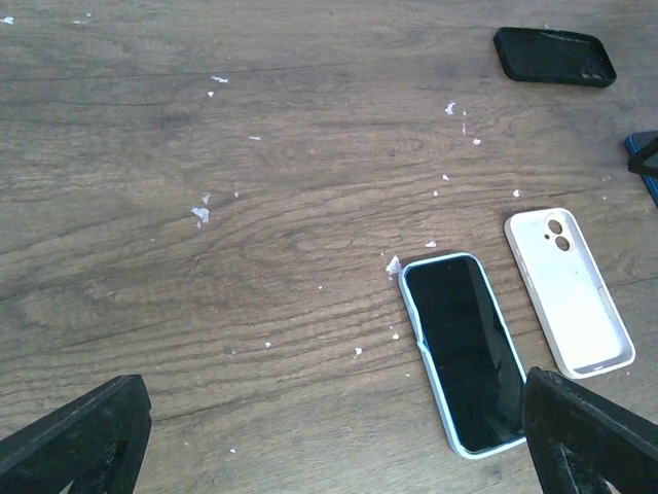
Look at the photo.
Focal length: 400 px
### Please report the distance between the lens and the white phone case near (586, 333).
35.3 centimeters.

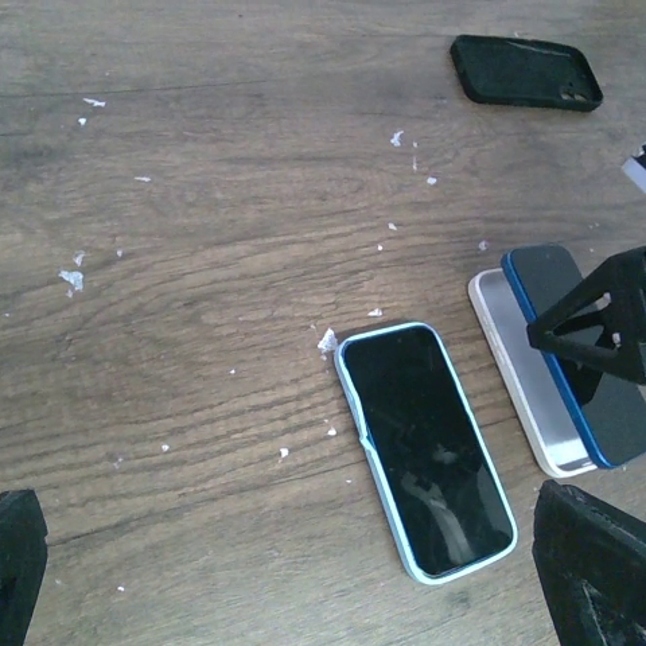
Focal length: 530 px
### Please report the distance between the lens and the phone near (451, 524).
30.9 centimeters.

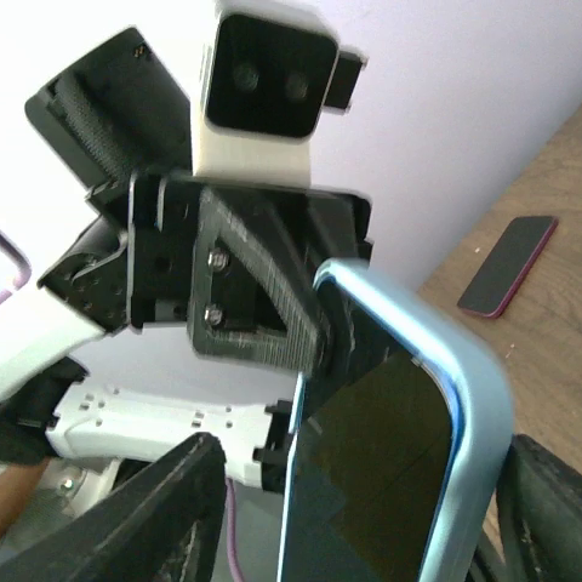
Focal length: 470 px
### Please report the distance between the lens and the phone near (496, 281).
55.7 centimeters.

